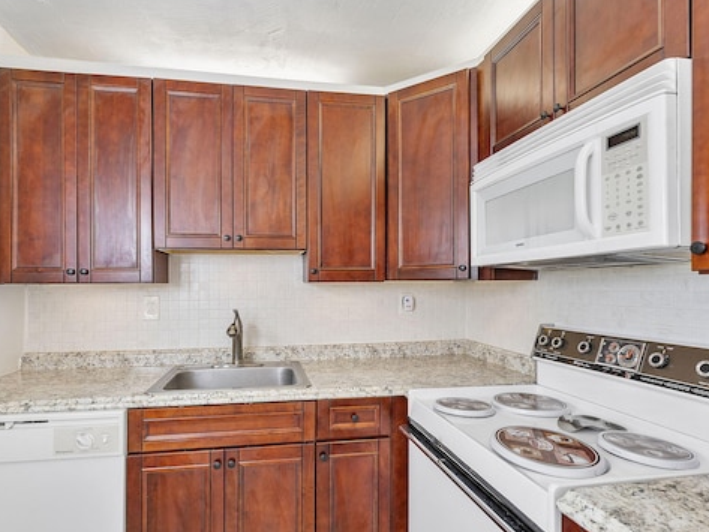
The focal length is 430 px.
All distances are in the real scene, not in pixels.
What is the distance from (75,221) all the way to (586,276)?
214 cm

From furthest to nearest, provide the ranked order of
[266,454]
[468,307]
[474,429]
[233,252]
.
[468,307], [233,252], [266,454], [474,429]

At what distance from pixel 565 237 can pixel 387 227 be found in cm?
98

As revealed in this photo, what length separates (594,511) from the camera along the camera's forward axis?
86 cm

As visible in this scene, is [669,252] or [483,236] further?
[483,236]

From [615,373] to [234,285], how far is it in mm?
1726

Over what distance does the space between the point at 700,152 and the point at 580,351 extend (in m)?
0.87

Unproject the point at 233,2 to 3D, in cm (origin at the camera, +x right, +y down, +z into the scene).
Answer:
(-50, -107, 175)

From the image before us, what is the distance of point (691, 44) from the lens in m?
1.02

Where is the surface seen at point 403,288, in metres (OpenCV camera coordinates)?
(0.28, 0.13, 2.49)

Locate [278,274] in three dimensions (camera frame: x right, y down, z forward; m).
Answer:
(-0.43, 0.05, 2.32)

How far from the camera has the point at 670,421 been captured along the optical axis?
1.29 m

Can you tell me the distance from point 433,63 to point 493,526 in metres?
2.15

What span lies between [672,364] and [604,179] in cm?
62

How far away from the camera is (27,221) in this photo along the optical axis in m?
1.76

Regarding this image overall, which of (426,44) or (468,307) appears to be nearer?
(426,44)

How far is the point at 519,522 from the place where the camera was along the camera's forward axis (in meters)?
1.05

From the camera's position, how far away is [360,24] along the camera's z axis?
1.95 meters

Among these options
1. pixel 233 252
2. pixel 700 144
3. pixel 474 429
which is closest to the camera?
pixel 700 144

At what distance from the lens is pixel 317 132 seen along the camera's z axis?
6.78 feet

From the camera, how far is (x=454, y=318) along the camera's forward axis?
2.55m

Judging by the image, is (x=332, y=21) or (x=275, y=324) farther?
(x=275, y=324)

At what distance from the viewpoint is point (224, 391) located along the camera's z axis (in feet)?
5.38
